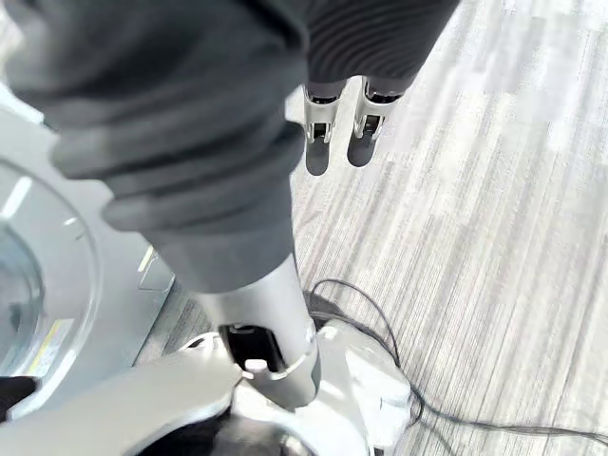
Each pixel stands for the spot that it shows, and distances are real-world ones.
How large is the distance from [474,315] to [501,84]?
51.7cm

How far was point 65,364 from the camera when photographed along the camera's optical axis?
1.541 feet

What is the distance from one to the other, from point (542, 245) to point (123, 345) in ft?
2.81

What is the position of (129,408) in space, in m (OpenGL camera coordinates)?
(-0.067, -0.070, -0.127)

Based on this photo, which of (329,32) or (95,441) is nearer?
(329,32)

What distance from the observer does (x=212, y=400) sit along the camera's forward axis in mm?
135

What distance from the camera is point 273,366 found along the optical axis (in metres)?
0.12

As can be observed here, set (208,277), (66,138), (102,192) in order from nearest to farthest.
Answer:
(66,138), (208,277), (102,192)

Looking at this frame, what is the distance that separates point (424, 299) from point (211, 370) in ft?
1.88

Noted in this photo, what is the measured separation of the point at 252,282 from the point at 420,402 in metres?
0.62

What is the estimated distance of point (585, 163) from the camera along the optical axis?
62.3 centimetres

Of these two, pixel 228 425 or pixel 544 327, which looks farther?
pixel 544 327

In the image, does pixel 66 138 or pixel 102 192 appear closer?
pixel 66 138

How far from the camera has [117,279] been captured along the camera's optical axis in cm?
51.4

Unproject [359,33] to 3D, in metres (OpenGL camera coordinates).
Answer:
(0.015, 0.045, -0.066)

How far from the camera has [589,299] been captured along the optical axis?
0.58m

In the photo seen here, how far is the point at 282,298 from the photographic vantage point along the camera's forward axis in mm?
106

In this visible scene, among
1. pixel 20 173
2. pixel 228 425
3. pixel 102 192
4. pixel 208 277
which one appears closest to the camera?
pixel 208 277

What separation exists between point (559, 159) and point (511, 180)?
11.0 cm

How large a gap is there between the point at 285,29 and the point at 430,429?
70.1cm

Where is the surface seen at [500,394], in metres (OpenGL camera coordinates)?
(0.396, -0.286, -0.564)

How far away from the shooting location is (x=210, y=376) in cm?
13.2

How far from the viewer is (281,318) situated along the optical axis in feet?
0.36
